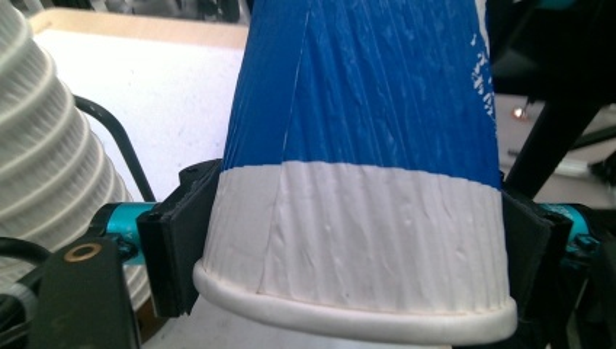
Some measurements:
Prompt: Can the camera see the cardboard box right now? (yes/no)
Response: no

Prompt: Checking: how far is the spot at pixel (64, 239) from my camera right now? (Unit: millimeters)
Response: 131 mm

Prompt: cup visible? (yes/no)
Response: yes

